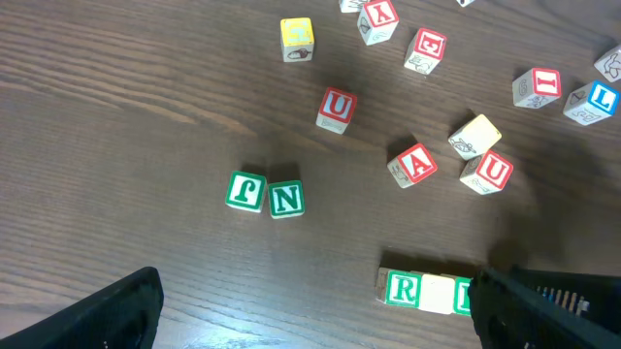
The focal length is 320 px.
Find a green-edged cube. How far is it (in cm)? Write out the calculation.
Location: (460, 280)
Endpoints: (461, 277), (461, 314)
Apparent span = 314 - 277 = 37 px
True span ~ 3.1 cm
Distance = focal length * true span / apparent span = 320 * 3.1 / 37 = 26.8 cm
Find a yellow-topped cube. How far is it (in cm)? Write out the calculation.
Location: (296, 34)
Endpoints: (282, 40), (314, 38)
Apparent span = sqrt((314 - 282)**2 + (40 - 38)**2) = 32 px
True span ~ 3.1 cm
Distance = focal length * true span / apparent span = 320 * 3.1 / 32 = 31.0 cm
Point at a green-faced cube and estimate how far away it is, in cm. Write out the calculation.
Location: (246, 185)
Endpoints: (242, 208), (250, 173)
Apparent span = sqrt((250 - 242)**2 + (208 - 173)**2) = 36 px
True span ~ 3.1 cm
Distance = focal length * true span / apparent span = 320 * 3.1 / 36 = 27.6 cm
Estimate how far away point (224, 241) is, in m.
0.292
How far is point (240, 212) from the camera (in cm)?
29.8
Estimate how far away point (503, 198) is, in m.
0.324
